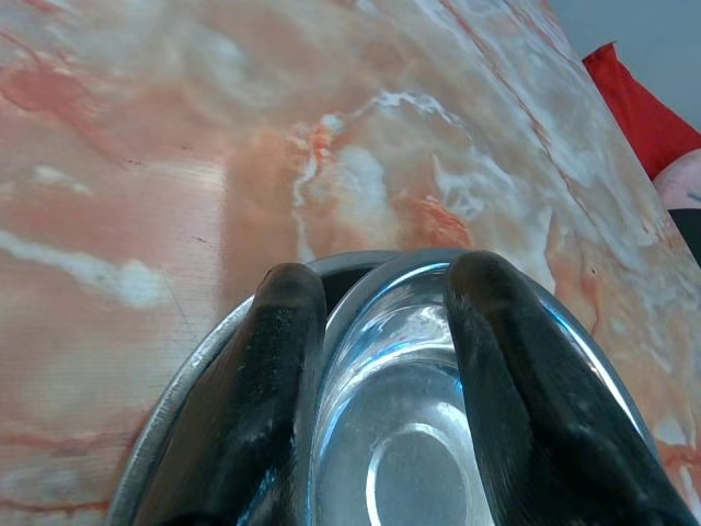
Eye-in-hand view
Question: I'm trying to figure out if the spot at (523, 354) or the bowl at pixel (405, 439) is closer to the camera. Which?
Answer: The spot at (523, 354)

Question: Distance from camera: which is greater, the spot at (128, 148) or the spot at (302, 185)?
Answer: The spot at (302, 185)

Question: State how much farther from the camera the spot at (607, 88) is than the spot at (173, 79). (in cm)
Answer: 67.8 centimetres

Question: Please tell me the depth of the spot at (115, 32) as seen from the camera. (in cm)
Answer: 19.4 centimetres

Question: I want to know how far the spot at (219, 118) is from the camera. (in cm)
Answer: 20.0 centimetres

Question: Find the distance between the spot at (128, 148) and the bowl at pixel (405, 439). (in cm)
Answer: 14.8 centimetres

